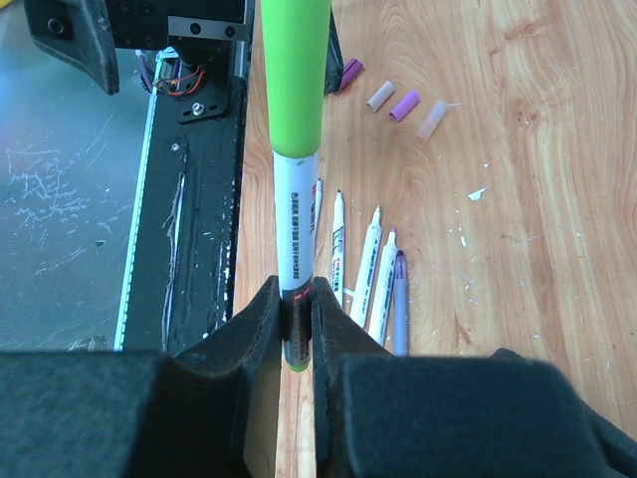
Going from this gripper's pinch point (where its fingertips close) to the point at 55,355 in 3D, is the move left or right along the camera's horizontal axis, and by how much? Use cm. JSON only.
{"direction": "left", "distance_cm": 1.7}

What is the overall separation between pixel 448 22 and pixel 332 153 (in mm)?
177

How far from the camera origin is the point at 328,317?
101mm

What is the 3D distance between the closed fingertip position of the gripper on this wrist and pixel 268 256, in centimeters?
22.8

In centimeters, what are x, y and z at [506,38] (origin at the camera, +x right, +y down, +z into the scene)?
(17.9, -18.6, 36.0)

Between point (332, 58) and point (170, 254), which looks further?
point (170, 254)

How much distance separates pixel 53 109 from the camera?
1.800 feet

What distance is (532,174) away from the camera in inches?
12.49

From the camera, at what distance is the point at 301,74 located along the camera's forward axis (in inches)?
2.77

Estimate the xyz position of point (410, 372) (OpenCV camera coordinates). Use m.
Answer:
(0.008, 0.012, 0.033)

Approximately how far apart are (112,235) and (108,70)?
1.164ft

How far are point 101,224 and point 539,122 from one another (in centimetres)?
46.9

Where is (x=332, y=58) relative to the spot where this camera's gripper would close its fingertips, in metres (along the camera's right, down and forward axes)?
(0.015, -0.110, 0.046)

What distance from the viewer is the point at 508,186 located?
12.64 inches

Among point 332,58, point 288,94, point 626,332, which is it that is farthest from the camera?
point 626,332

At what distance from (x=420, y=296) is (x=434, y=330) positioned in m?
0.029

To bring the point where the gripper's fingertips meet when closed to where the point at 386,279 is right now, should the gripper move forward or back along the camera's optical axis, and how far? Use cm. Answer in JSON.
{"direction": "forward", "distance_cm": 17.2}

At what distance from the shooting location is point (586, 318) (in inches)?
10.89

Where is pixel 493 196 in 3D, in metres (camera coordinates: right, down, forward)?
(0.148, -0.033, 0.322)

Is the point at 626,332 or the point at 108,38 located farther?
the point at 626,332

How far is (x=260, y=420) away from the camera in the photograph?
7.0 cm

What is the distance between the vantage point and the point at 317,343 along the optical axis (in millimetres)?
87

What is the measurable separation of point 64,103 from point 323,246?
45.6 centimetres

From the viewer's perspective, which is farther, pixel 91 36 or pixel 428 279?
pixel 428 279

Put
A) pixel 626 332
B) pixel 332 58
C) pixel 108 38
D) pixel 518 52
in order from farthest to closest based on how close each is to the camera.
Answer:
pixel 518 52
pixel 626 332
pixel 332 58
pixel 108 38

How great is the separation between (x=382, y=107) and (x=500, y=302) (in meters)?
0.211

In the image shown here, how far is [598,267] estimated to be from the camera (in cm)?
28.4
